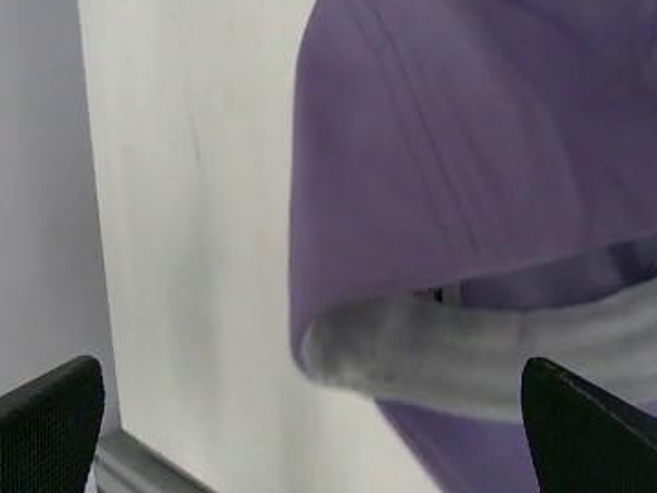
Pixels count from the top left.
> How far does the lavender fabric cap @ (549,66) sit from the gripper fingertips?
Approximately 9.2 centimetres.
